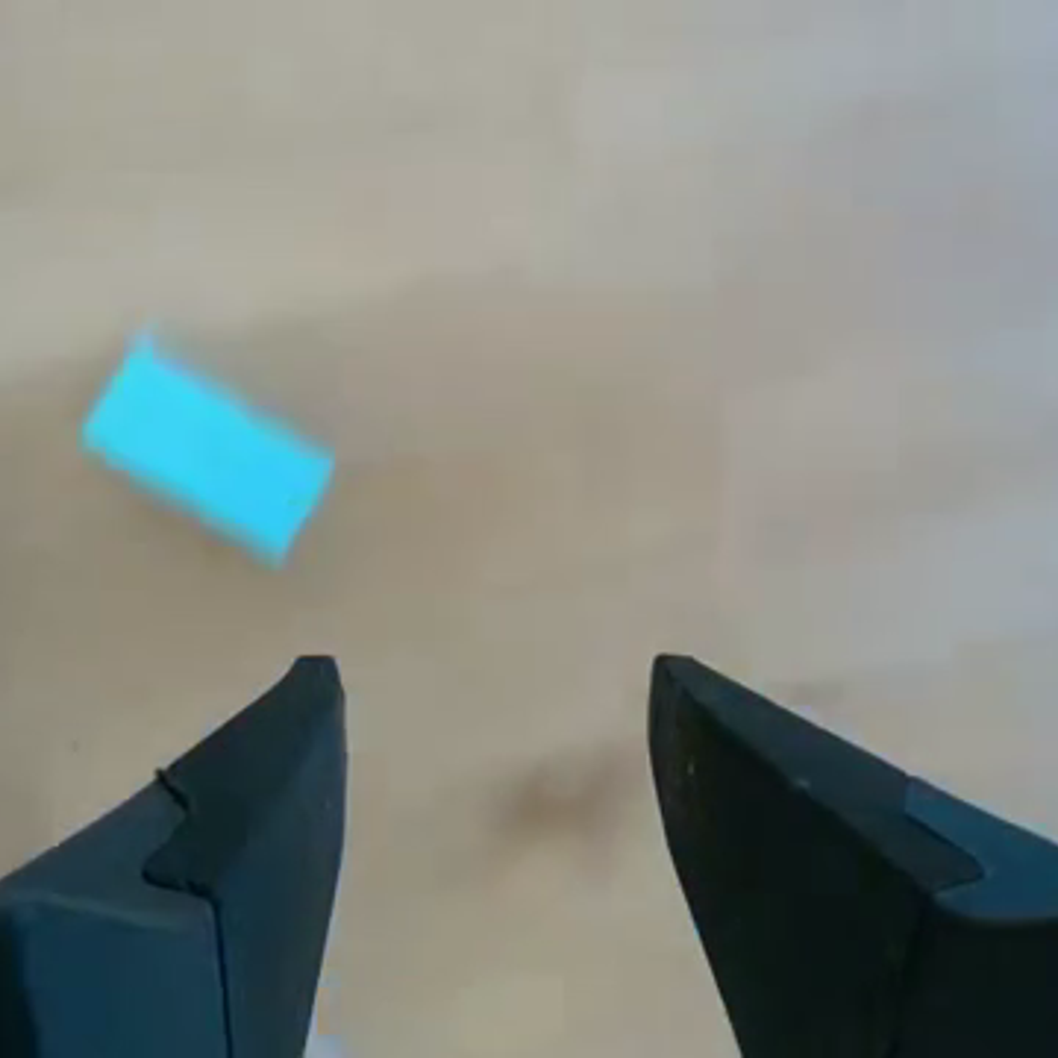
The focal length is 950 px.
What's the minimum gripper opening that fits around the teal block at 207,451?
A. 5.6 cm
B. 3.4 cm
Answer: B
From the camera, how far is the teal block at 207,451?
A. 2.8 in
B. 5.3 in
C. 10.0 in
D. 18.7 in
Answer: C
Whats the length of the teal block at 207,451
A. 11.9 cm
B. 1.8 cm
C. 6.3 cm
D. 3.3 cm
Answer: C
